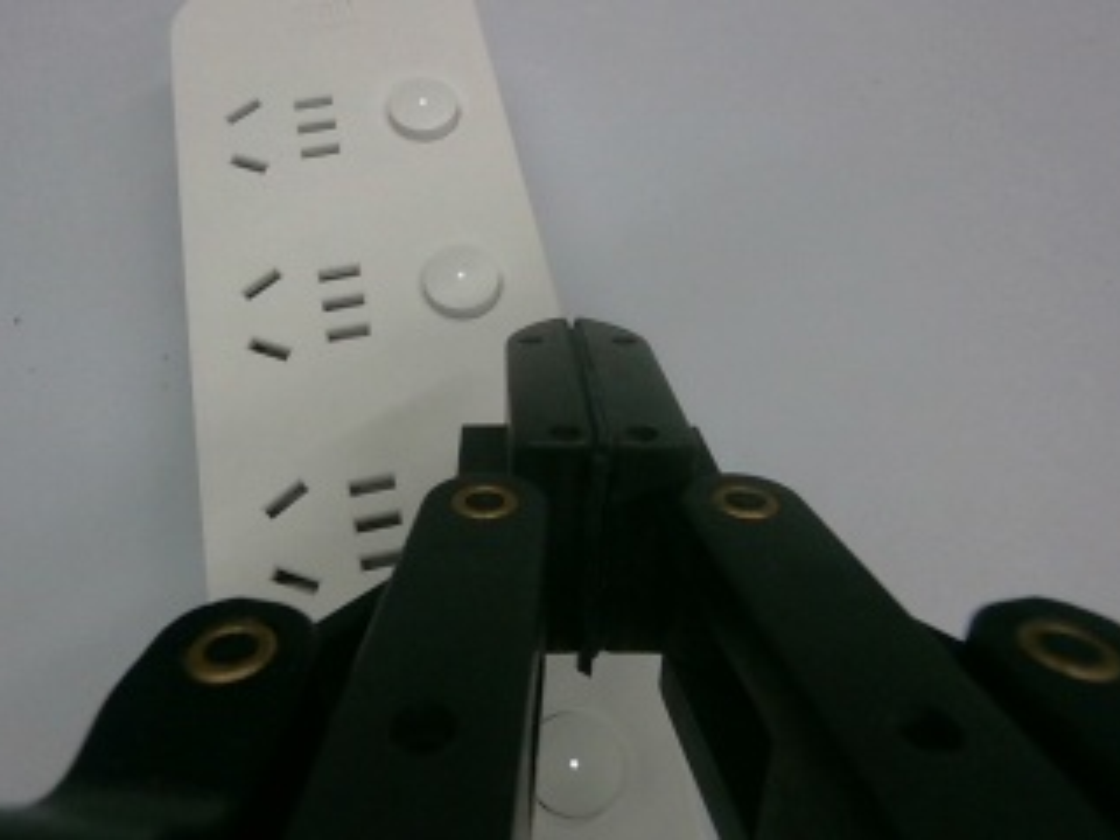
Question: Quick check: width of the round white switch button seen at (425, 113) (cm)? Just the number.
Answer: 1.4

